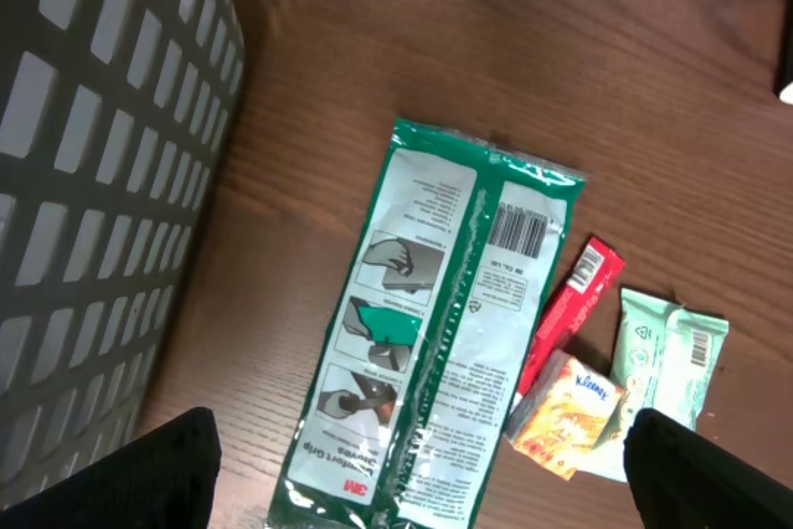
If a card slides sideways across the lens and the barcode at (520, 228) is still visible after the green packet at (389, 460) is hidden, which side did the card come from, right or left? Left
In image pixel coordinates, with x growing rightward, does the green packet at (389, 460) have a smaller x value than the barcode? Yes
